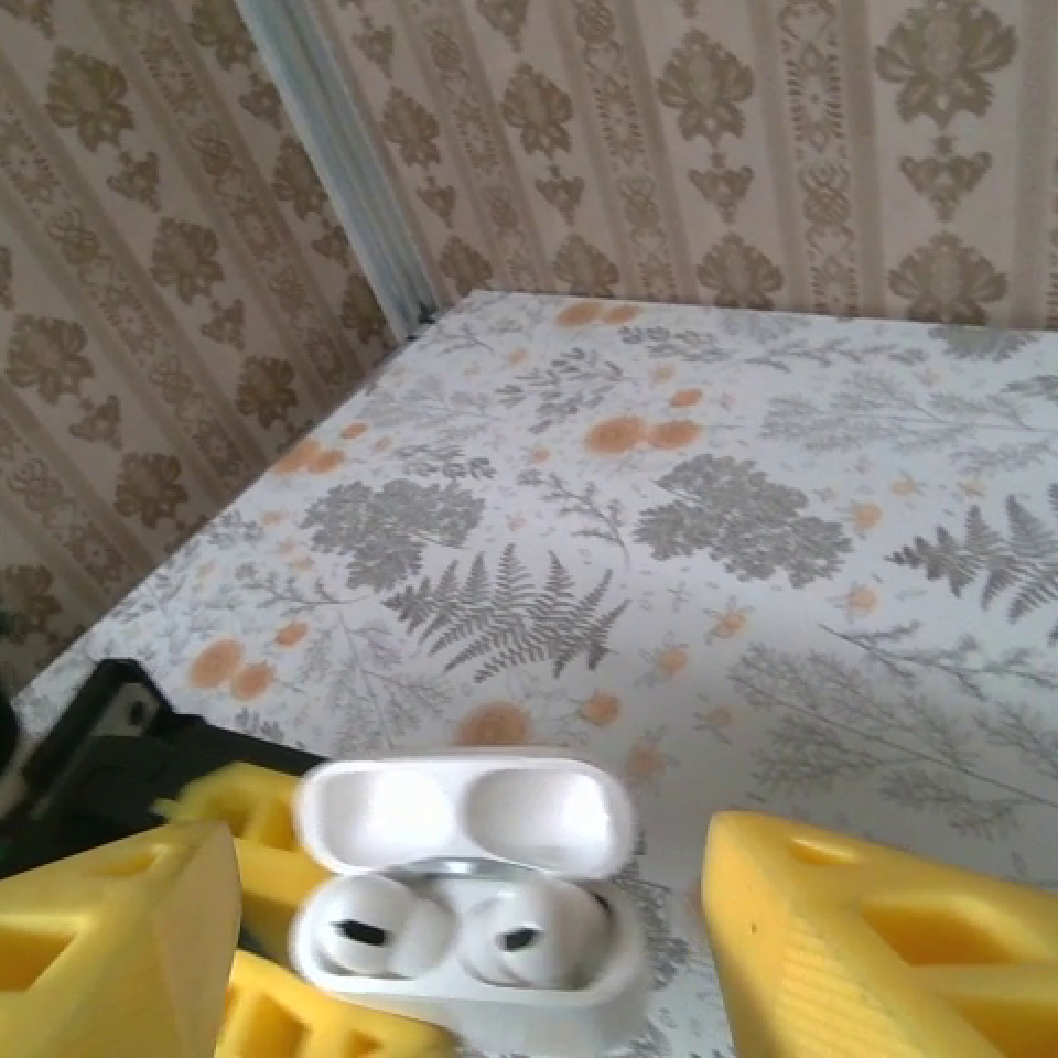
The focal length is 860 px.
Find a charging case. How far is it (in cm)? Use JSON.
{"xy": [514, 814], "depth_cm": 14.5}
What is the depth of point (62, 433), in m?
0.68
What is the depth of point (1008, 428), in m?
0.46
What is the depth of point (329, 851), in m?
0.15
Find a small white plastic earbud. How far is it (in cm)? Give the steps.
Pixel: (382, 931)
Edges: (323, 923), (453, 929)
Apparent size = √((453 − 323)² + (929 − 923)²) = 130 px
True size ≈ 2.1 cm
Distance from the camera = focal length × true size / apparent size = 860 × 2.1 / 130 = 13.9 cm
